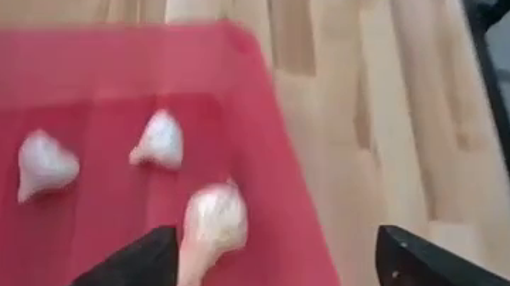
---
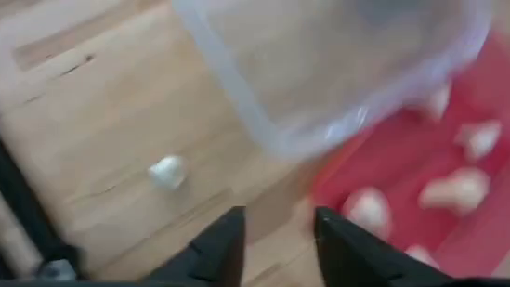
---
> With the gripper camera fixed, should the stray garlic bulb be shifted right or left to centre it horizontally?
left
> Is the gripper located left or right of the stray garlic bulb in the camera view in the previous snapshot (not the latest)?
right
